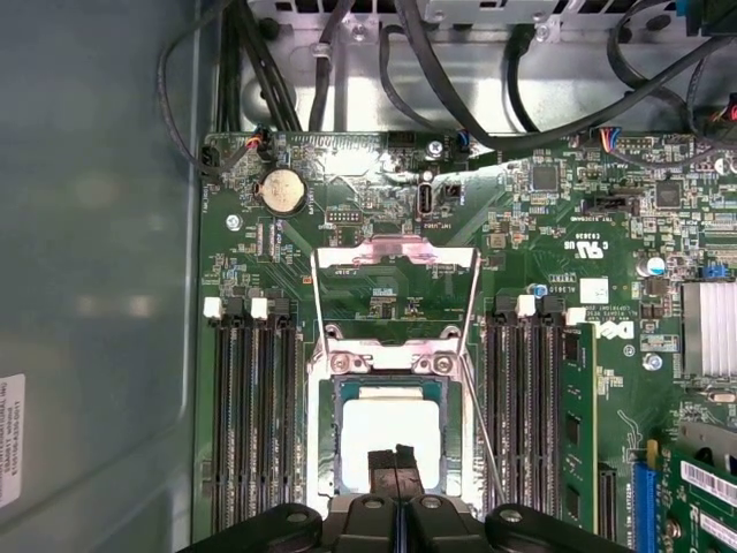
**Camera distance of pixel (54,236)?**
0.121 metres.

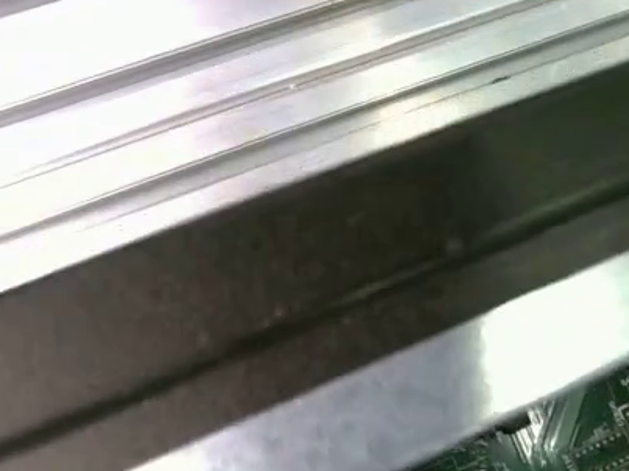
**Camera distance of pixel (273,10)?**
0.221 metres.

